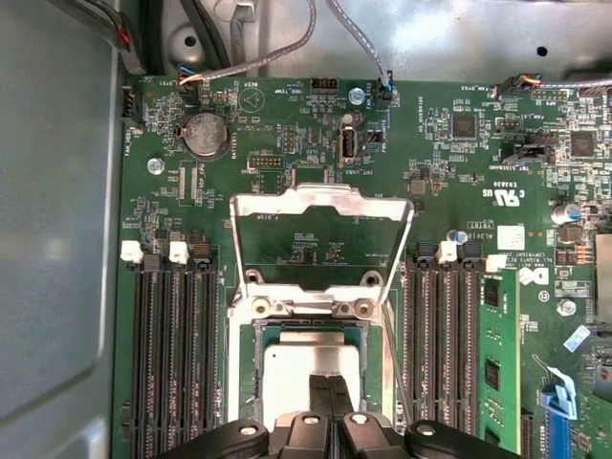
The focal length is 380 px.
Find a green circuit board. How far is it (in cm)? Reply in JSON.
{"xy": [449, 154], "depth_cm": 18.0}
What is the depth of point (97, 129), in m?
0.16
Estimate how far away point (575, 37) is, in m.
0.20
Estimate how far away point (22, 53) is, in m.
0.12
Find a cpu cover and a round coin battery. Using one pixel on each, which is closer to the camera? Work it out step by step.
Cpu cover: pixel (278, 203), depth ≈ 12.4 cm
Round coin battery: pixel (203, 134), depth ≈ 17.3 cm
Comparison: 12.4 < 17.3
Answer: cpu cover
